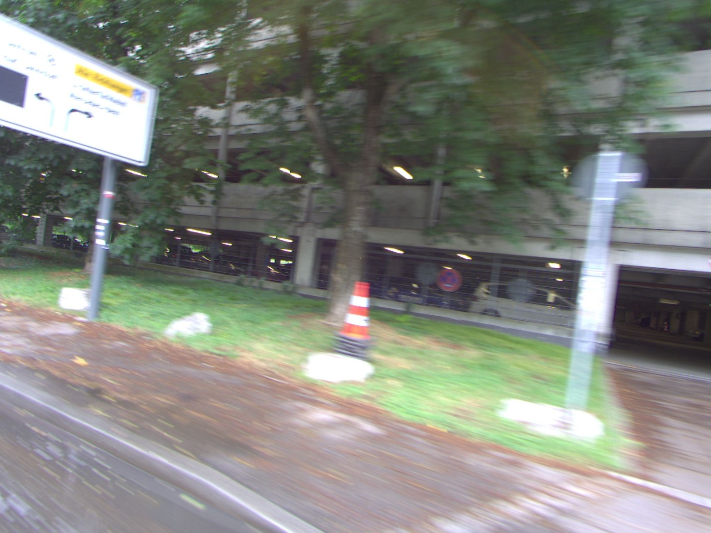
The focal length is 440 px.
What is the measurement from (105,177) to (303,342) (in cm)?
835

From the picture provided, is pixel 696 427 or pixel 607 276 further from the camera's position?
pixel 607 276

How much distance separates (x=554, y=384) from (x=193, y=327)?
18.1 ft

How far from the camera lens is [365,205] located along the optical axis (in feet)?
27.4

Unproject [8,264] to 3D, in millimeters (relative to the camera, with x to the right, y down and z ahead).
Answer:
(-11461, -86, 13863)

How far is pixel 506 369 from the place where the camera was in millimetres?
6714

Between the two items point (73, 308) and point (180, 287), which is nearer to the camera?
point (73, 308)

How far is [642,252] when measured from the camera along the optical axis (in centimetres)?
998

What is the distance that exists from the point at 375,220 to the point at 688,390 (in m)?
7.82

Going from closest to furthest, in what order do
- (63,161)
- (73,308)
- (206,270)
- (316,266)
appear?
(73,308), (63,161), (316,266), (206,270)

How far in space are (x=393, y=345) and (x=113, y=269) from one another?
1187 cm

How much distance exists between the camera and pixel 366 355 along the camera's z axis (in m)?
5.91

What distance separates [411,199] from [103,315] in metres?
8.16

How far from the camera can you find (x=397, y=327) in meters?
9.12

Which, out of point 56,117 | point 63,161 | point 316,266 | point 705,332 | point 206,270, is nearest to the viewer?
point 56,117

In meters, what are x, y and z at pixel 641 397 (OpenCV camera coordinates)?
(4.50, 1.99, 7.12)

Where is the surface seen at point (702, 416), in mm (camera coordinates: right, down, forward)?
(4812, 2010, 6323)

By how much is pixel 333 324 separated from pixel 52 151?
7.93 meters

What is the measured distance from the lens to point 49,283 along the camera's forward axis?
10.2 m

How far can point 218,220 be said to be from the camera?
15.7 m

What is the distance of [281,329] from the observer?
764 centimetres

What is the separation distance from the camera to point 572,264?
1098 cm
